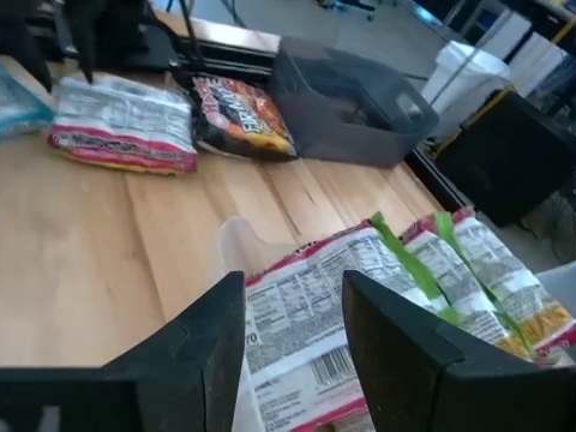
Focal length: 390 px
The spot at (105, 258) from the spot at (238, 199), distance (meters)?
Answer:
0.138 meters
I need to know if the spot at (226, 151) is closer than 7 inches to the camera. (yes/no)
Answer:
no
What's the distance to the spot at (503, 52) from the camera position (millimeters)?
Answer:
3114 millimeters
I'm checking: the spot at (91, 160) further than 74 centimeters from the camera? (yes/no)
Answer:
no
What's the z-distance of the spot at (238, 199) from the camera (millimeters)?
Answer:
369 millimeters
